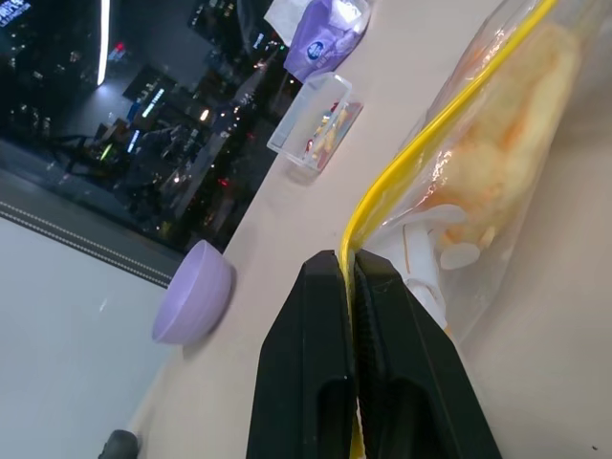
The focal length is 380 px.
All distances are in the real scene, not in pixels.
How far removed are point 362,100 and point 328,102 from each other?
2.15 inches

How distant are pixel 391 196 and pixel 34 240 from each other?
73.2 centimetres

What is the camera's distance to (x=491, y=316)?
0.504 ft

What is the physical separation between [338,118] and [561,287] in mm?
305

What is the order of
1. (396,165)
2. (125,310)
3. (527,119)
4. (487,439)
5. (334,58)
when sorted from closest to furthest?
(487,439) < (396,165) < (527,119) < (334,58) < (125,310)

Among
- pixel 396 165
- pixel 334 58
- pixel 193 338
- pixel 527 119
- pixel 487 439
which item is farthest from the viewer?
pixel 334 58

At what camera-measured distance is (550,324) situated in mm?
136

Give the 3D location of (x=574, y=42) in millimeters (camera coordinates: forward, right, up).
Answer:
(130, 94, 66)

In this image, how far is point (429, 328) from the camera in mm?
68

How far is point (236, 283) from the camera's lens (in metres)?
0.436

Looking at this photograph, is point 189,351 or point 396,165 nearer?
point 396,165

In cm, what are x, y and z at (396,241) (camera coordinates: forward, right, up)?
(12.0, 2.9, -0.3)

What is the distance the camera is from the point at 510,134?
0.128 m

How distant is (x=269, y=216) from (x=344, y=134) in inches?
5.49

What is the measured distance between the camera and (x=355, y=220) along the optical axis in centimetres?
9.2

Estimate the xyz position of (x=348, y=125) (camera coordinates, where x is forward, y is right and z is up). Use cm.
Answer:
(38.6, 4.4, 10.9)

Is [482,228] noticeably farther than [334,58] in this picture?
No

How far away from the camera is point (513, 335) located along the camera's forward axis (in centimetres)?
14.4

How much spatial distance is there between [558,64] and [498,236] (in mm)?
64

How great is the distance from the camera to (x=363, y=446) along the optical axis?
6.9 centimetres

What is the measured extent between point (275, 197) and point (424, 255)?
364 mm

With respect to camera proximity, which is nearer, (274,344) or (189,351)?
(274,344)

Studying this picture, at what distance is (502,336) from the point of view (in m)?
0.147
